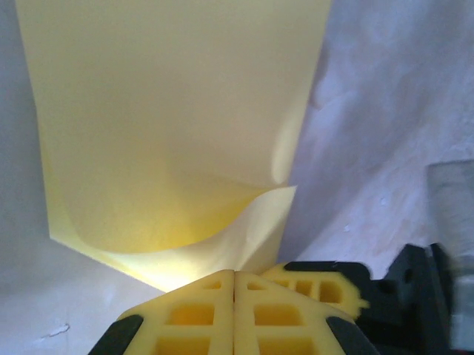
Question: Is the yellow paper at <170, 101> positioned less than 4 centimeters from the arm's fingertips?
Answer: no

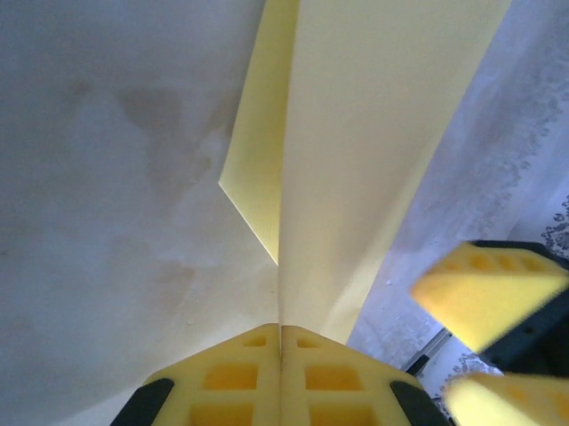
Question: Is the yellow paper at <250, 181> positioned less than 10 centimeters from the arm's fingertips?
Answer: yes

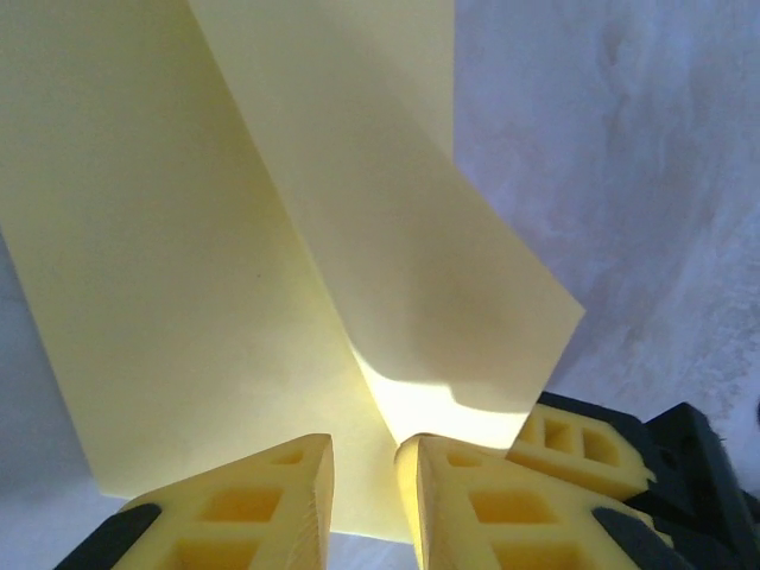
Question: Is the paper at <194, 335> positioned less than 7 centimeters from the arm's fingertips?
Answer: yes

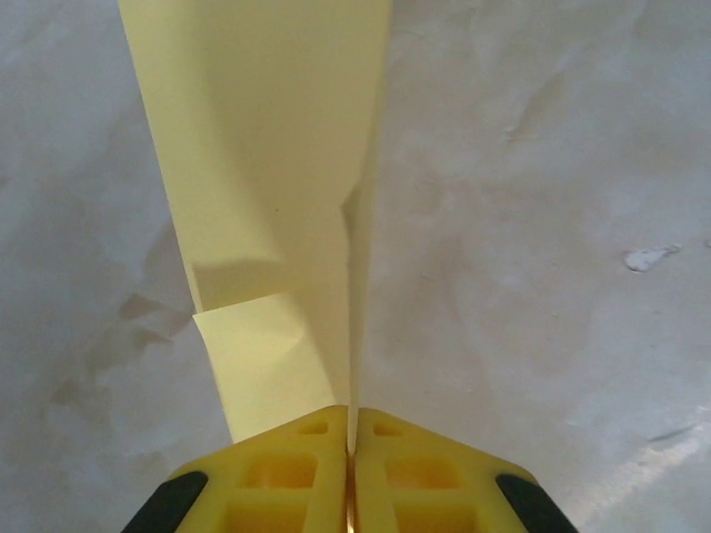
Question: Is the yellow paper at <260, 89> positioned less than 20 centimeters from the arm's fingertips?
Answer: yes

